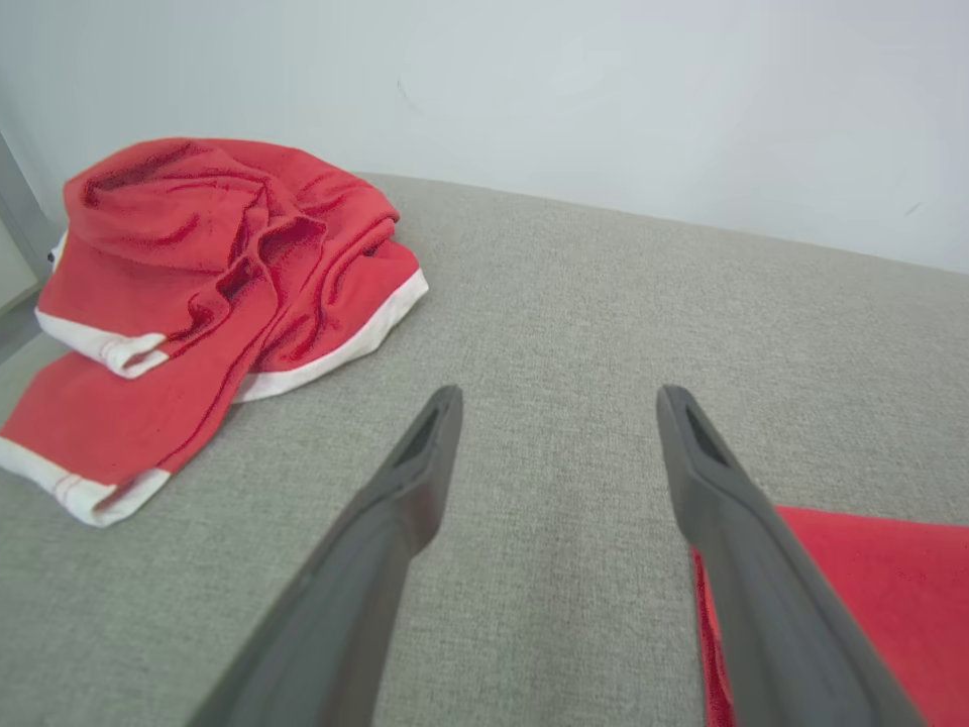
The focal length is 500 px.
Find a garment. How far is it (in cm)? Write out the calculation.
Location: (235, 281)
Edges: (18, 403), (352, 176)
Size in the image = √((352 - 18)² + (403 - 176)²) = 404 px
Physical size ≈ 18.5 cm
Depth = focal length × physical size / size in the image = 500 × 18.5 / 404 = 22.9 cm
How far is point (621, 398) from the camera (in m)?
0.218
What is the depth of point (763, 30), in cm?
44.7
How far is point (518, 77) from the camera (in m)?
0.488
